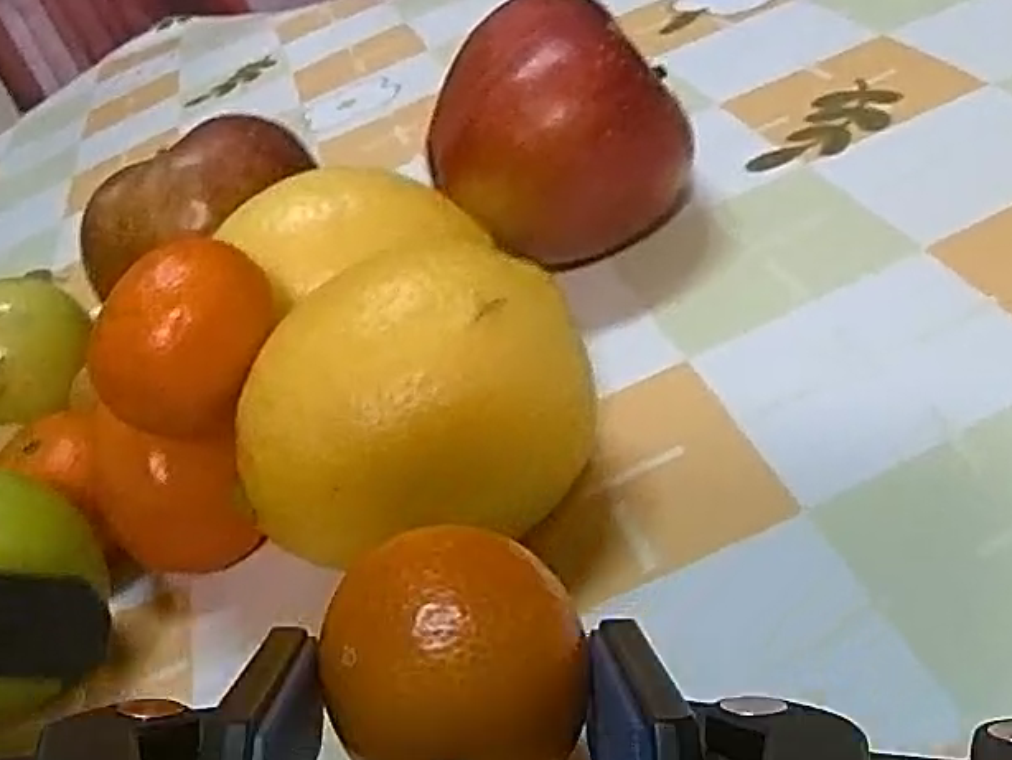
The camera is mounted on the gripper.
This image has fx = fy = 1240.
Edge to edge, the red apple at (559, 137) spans 0.05 m.
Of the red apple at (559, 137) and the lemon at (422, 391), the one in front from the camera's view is the lemon.
